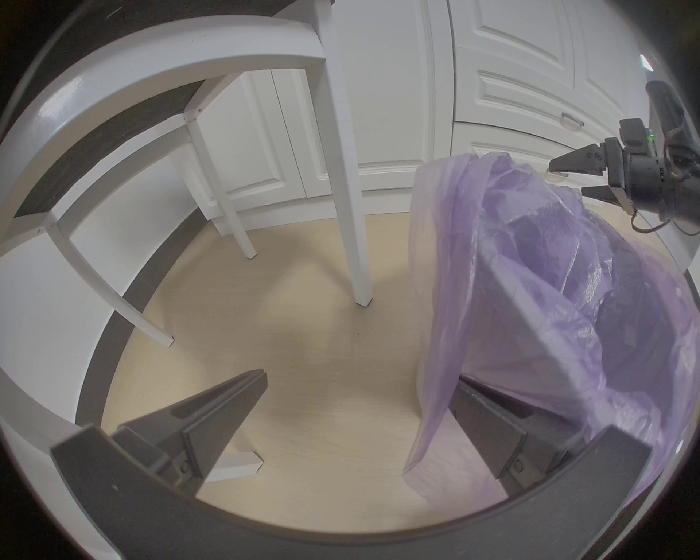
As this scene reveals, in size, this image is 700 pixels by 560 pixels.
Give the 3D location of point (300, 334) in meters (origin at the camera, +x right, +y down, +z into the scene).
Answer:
(-0.091, 0.098, 0.333)

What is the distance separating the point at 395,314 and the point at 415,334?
0.170ft

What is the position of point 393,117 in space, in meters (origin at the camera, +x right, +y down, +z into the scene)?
(0.101, -0.376, 0.344)

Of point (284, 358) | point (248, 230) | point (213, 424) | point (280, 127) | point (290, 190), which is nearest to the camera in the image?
point (213, 424)

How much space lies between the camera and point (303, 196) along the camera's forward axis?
515 millimetres

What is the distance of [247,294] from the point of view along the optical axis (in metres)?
0.42

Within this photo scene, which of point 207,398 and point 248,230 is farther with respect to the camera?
point 248,230

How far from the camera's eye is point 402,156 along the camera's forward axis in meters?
0.42

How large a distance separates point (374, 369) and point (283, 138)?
545 millimetres

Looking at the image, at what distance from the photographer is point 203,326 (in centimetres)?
37.3

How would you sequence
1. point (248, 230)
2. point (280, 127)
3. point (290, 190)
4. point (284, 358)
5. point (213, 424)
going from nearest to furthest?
point (213, 424) → point (284, 358) → point (280, 127) → point (290, 190) → point (248, 230)

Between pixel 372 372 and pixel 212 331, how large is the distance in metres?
0.36

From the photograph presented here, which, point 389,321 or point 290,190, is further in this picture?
point 290,190

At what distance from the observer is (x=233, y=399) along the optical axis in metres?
0.06

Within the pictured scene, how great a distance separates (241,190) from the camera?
1.629ft

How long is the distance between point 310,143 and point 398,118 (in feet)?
0.72

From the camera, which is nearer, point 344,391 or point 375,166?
point 344,391

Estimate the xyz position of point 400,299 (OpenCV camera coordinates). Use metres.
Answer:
(0.096, 0.036, 0.353)

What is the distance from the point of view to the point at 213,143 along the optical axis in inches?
14.80

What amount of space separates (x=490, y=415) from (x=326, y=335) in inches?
11.60

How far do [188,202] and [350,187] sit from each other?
89.1cm

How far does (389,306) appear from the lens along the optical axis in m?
0.35

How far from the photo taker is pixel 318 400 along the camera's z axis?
252mm
